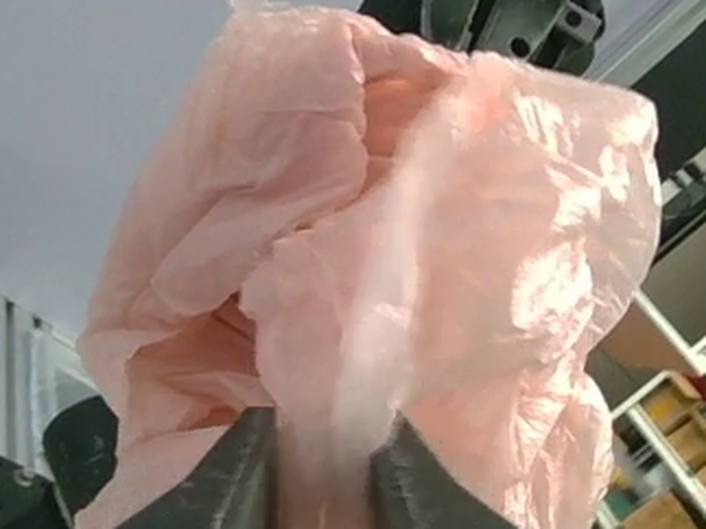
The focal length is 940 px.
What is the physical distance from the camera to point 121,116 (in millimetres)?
770

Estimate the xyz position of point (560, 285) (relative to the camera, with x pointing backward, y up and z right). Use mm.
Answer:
(-171, -4, 37)

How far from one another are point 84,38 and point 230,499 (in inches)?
26.93

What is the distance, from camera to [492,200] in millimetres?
172

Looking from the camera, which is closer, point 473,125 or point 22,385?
point 473,125

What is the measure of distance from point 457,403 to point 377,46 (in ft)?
0.266

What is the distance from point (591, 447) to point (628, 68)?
2.493ft

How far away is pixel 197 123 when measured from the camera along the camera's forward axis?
8.02 inches

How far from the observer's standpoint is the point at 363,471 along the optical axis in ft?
0.441

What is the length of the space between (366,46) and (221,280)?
0.189 feet

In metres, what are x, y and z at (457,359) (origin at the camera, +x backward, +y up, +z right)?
(-0.157, -0.016, 0.017)

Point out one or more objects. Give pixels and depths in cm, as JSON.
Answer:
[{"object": "trash bag", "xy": [370, 243], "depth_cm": 15.6}]

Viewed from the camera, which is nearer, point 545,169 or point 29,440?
point 545,169

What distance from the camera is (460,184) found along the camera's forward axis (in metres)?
0.172

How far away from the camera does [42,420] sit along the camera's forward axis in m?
0.733

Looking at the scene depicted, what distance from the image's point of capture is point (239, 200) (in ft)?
0.643

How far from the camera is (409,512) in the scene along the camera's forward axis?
0.315 ft
